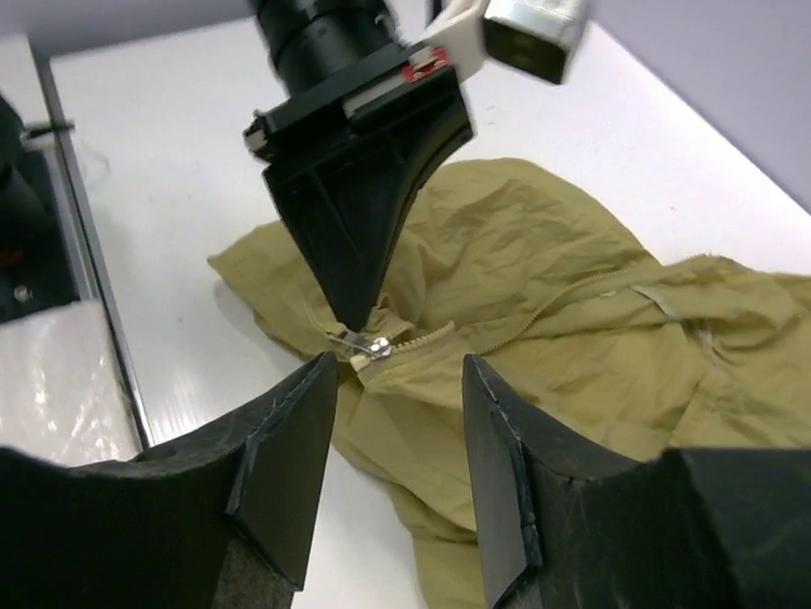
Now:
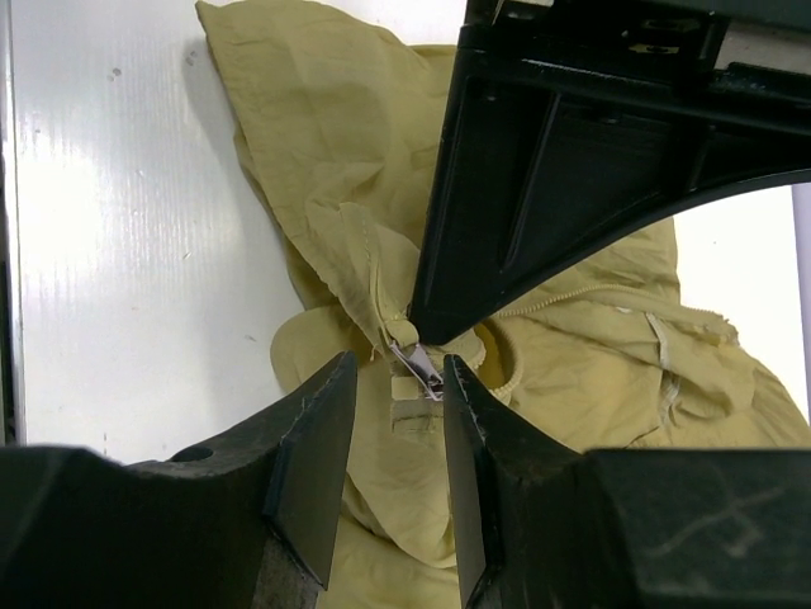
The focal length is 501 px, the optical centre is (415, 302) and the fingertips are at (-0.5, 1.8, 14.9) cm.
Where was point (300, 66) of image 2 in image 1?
[273, 256]
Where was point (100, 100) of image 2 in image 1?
[175, 339]
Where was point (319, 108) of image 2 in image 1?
[293, 271]
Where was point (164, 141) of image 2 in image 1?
[216, 346]
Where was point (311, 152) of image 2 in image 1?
[297, 296]
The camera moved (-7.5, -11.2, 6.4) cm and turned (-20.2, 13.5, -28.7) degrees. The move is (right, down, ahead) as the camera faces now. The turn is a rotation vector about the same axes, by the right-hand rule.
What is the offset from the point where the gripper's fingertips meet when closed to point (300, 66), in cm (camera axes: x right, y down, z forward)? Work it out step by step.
In image 1: (273, 256)
Lens distortion: small
Without the rotation = (273, 256) rotated by (20.2, -13.5, 28.7) degrees = (210, -61)
Disparity in y = -61 - 66 = -127 px
Pixels from centre = -61 - 302 = -363 px
Depth = (focal length * move down - pixels from centre * move ahead) / disparity = (501 * (-11.2) - (-363) * 6.4) / (-127) = (-5611.2 - (-2323.2)) / (-127) = -3288 / (-127) = 25.9 cm
Right of the camera = (x - centre x) * depth / focal length = (300 - 415) * 25.9 / 501 = -5.9 cm
Down from the camera = (y - centre y) * depth / focal length = (66 - 302) * 25.9 / 501 = -12.2 cm
From the fingertips = (right, down, depth) - fingertips = (-5.9, -12.2, 25.9) - (-0.5, 1.8, 14.9) = (-5.4, -14.0, 11.0) cm
Would the fingertips close on that exact spot? no
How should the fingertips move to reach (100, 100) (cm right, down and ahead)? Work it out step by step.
In image 1: (175, 339)
Lens distortion: small
Without the rotation = (175, 339) rotated by (20.2, -13.5, 28.7) degrees = (46, -34)
Disparity in y = -34 - 100 = -134 px
Pixels from centre = -34 - 302 = -336 px
Depth = (focal length * move down - pixels from centre * move ahead) / disparity = (501 * (-11.2) - (-336) * 6.4) / (-134) = (-5611.2 - (-2150.4)) / (-134) = -3460.8 / (-134) = 25.8 cm
Right of the camera: about -16.5 cm
Down from the camera: about -10.5 cm
From the fingertips = (right, down, depth) - fingertips = (-16.5, -10.5, 25.8) - (-0.5, 1.8, 14.9) = (-16.0, -12.3, 10.9) cm
Would the fingertips close on that exact spot? no
